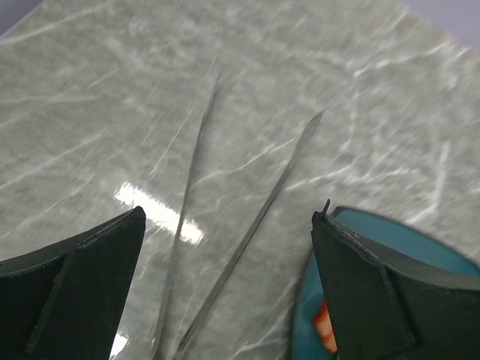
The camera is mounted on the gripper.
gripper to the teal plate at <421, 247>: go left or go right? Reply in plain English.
To reach the teal plate at <421, 247>, the hand has to go right.

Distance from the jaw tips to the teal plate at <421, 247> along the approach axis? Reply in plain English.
Ignoring sideways offset, the teal plate at <421, 247> is ahead of the fingertips along the tool axis by 5.6 cm.

